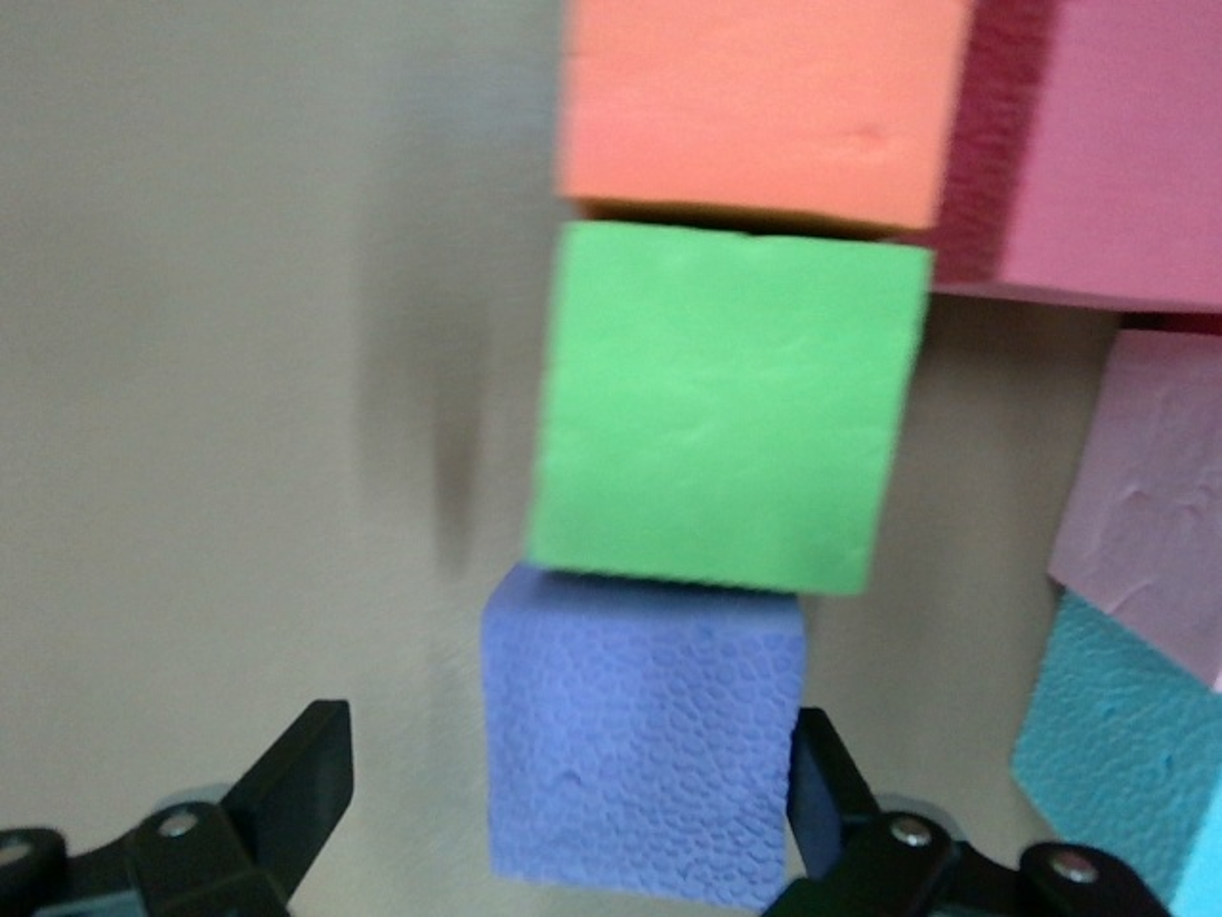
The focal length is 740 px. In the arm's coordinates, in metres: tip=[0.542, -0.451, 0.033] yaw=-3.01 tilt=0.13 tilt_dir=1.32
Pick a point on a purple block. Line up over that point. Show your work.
Purple block: at (640, 734)
Going straight down, the gripper lands at: (570, 746)
Gap right in the picture ≈ 0.017 m
Gap up in the picture ≈ 0.020 m
Picture right, in the arm's axes = (cos(yaw), sin(yaw)) = (cos(-3.01), sin(-3.01)) = (-0.991, -0.131)
Picture up, in the arm's axes = (-sin(yaw), cos(yaw)) = (0.131, -0.991)
Move = gap right × picture right + gap up × picture up = 0.017 × (-0.991, -0.131) + 0.020 × (0.131, -0.991) = (-0.014, -0.022) m
New position = tip + move = (0.542, -0.451) + (-0.014, -0.022) = (0.528, -0.473) m
Length of the move = √((-0.014)² + (-0.022)²) = 0.026 m
Already lined up (within 0.02 m)? 0.026 ≥ 0.02, so no
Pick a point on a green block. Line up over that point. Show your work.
Green block: at (726, 402)
Going straight down, the gripper lands at: (570, 746)
Gap right in the picture ≈ 0.032 m
Gap up in the picture ≈ 0.079 m
Picture right, in the arm's axes = (cos(yaw), sin(yaw)) = (cos(-3.01), sin(-3.01)) = (-0.991, -0.131)
Picture up, in the arm's axes = (-sin(yaw), cos(yaw)) = (0.131, -0.991)
Move = gap right × picture right + gap up × picture up = 0.032 × (-0.991, -0.131) + 0.079 × (0.131, -0.991) = (-0.021, -0.082) m
New position = tip + move = (0.542, -0.451) + (-0.021, -0.082) = (0.521, -0.533) m
Length of the move = √((-0.021)² + (-0.082)²) = 0.085 m
Already lined up (within 0.02 m)? 0.085 ≥ 0.02, so no
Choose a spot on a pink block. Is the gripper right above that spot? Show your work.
Pink block: at (1146, 497)
Going straight down, the gripper lands at: (570, 746)
Gap right in the picture ≈ 0.126 m
Gap up in the picture ≈ 0.052 m
Picture right, in the arm's axes = (cos(yaw), sin(yaw)) = (cos(-3.01), sin(-3.01)) = (-0.991, -0.131)
Picture up, in the arm's axes = (-sin(yaw), cos(yaw)) = (0.131, -0.991)
Move = gap right × picture right + gap up × picture up = 0.126 × (-0.991, -0.131) + 0.052 × (0.131, -0.991) = (-0.118, -0.068) m
New position = tip + move = (0.542, -0.451) + (-0.118, -0.068) = (0.424, -0.519) m
Length of the move = √((-0.118)² + (-0.068)²) = 0.136 m
Lined up (within 0.02 m)? 0.136 ≥ 0.02, so no
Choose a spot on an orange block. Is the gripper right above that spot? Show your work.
Orange block: at (764, 106)
Going straight down, the gripper lands at: (570, 746)
Gap right in the picture ≈ 0.037 m
Gap up in the picture ≈ 0.124 m
Picture right, in the arm's axes = (cos(yaw), sin(yaw)) = (cos(-3.01), sin(-3.01)) = (-0.991, -0.131)
Picture up, in the arm's axes = (-sin(yaw), cos(yaw)) = (0.131, -0.991)
Move = gap right × picture right + gap up × picture up = 0.037 × (-0.991, -0.131) + 0.124 × (0.131, -0.991) = (-0.020, -0.128) m
New position = tip + move = (0.542, -0.451) + (-0.020, -0.128) = (0.522, -0.579) m
Length of the move = √((-0.020)² + (-0.128)²) = 0.130 m
Lined up (within 0.02 m)? 0.130 ≥ 0.02, so no
